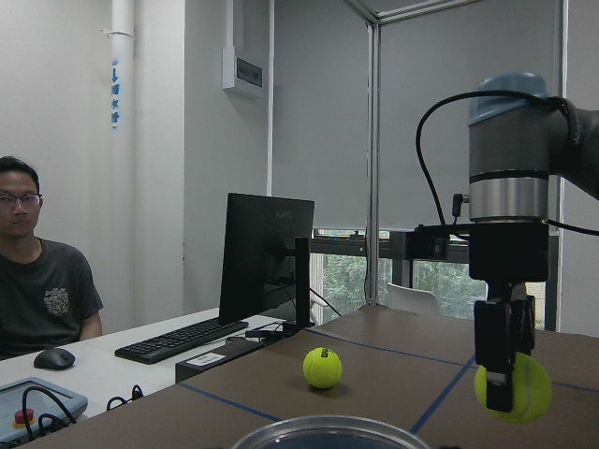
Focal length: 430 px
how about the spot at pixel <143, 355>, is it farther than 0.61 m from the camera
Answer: yep
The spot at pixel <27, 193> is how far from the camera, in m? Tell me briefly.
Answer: About 1.38 m.
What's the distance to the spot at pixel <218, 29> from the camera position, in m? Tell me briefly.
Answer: That's 2.55 m.
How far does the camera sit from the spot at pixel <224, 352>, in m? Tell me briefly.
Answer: It's about 1.04 m away.
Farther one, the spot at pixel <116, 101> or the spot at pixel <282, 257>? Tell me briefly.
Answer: I'd go with the spot at pixel <116, 101>.
